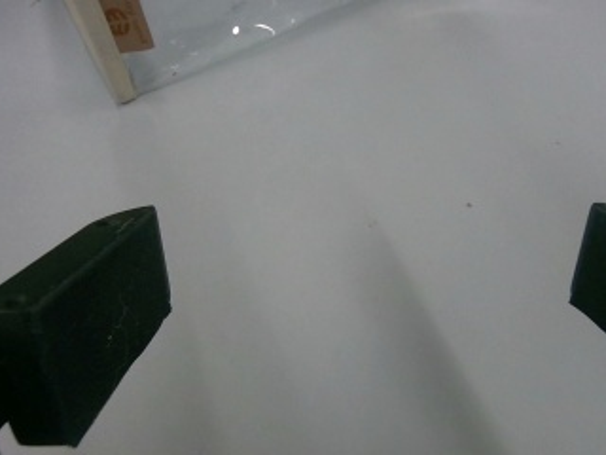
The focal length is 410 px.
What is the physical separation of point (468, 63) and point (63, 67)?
0.240 meters

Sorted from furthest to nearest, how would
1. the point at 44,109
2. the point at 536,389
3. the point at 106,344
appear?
the point at 44,109 > the point at 536,389 > the point at 106,344

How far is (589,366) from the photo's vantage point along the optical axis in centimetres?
15.1

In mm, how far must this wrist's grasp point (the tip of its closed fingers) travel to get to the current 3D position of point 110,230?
63

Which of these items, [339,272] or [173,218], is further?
[173,218]

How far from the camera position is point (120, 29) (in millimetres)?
210

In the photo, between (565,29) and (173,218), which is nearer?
(173,218)

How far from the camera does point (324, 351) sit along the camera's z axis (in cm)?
16.7

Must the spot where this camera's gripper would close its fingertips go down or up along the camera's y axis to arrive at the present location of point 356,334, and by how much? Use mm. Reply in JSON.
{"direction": "down", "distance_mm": 38}

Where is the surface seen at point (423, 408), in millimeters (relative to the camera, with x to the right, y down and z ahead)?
(46, 69, 153)

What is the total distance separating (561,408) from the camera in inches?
5.75

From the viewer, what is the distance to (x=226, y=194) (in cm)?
20.6

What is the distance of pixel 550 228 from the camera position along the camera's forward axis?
0.177 m

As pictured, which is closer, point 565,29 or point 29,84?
point 565,29

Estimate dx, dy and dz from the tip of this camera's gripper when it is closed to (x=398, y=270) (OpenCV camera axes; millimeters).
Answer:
(23, 12, 67)

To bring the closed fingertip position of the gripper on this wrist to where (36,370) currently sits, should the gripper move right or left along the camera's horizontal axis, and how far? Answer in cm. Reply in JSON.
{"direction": "left", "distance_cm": 5.5}

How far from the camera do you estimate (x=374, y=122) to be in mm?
215

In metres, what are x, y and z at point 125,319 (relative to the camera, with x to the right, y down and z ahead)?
(-0.031, 0.016, 0.076)

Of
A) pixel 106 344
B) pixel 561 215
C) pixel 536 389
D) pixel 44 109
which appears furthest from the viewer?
pixel 44 109

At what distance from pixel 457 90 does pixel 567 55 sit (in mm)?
69

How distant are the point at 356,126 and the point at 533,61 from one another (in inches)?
4.29

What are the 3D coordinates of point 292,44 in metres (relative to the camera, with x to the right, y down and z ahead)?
(-0.006, -0.109, 0.247)

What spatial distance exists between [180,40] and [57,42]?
0.080 meters

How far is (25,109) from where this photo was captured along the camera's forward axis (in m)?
0.248

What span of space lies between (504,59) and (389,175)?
103 millimetres

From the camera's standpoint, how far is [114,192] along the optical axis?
0.705 feet
